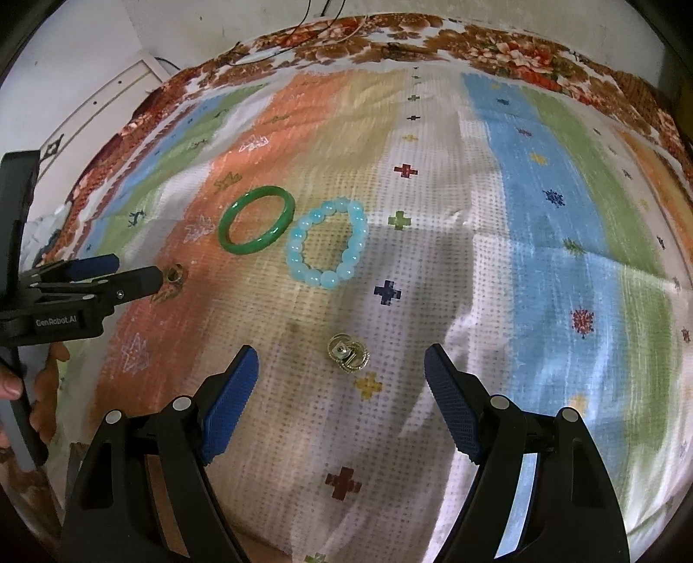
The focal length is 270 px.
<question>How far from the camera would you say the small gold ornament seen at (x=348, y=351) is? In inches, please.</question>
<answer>Depth: 5.9 in.</answer>
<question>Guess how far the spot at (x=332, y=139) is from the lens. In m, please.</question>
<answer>0.261 m from the camera.</answer>
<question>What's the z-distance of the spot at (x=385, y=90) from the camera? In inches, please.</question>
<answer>12.4 in, roughly.</answer>
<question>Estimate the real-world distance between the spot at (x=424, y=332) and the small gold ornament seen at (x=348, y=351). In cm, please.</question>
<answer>It's about 4.5 cm.</answer>
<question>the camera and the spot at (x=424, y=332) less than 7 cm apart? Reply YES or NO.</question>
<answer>NO.</answer>
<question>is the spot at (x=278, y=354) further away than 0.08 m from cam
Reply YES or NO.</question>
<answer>YES.</answer>
